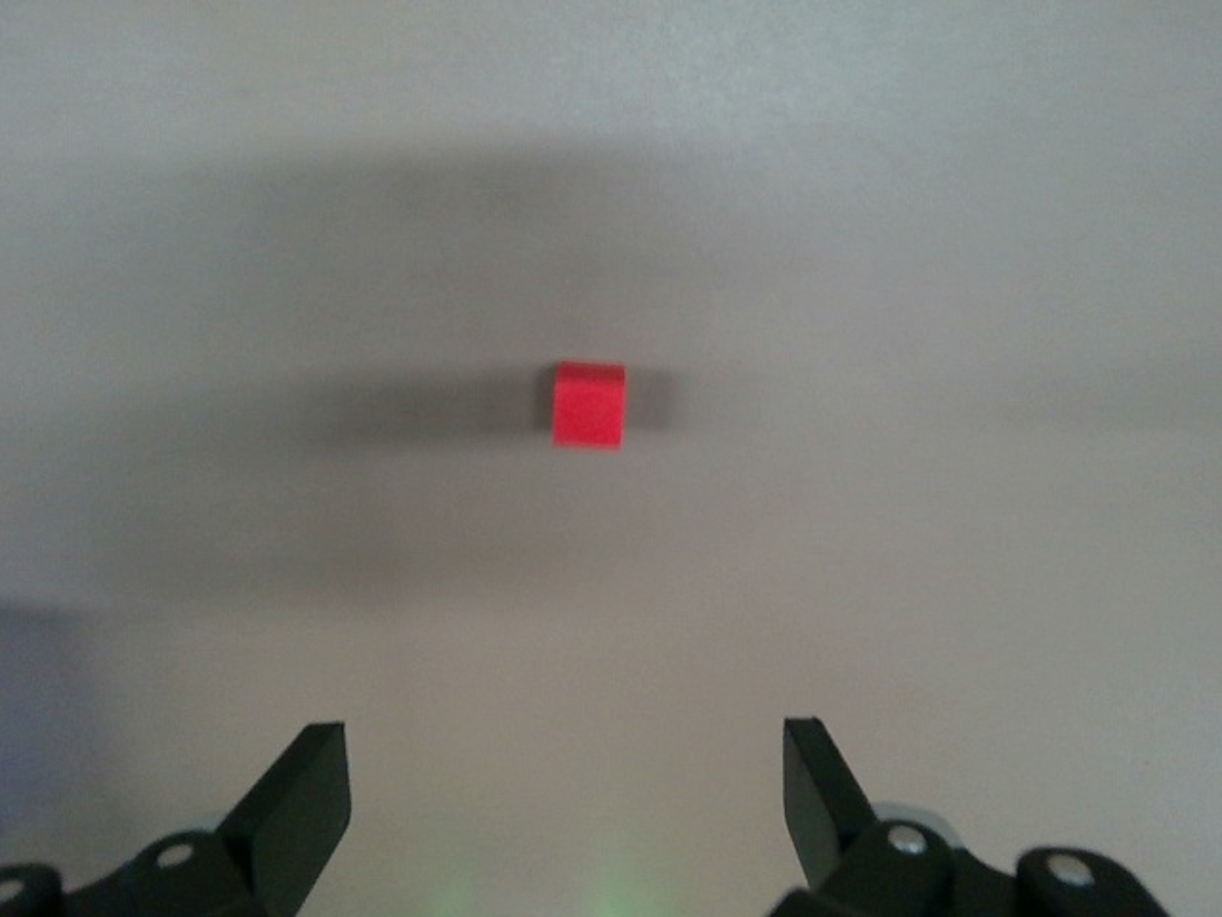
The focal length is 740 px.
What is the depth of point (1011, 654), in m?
0.473
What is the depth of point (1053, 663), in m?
0.477
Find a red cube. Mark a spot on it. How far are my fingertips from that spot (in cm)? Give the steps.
Where the fingertips would meet: at (567, 730), depth ≈ 16.4 cm
Red cube: at (592, 390), depth ≈ 37.6 cm
Ahead = object depth − fingertip depth = 37.6 − 16.4 = 21.2 cm
Right of the fingertips ≈ -0.1 cm
Down from the fingertips ≈ -9.6 cm
Straight-line distance = √(ahead² + right² + down²) = √(21.2² + (-0.1)² + (-9.6)²) = 23.3 cm
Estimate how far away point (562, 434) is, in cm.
38.4
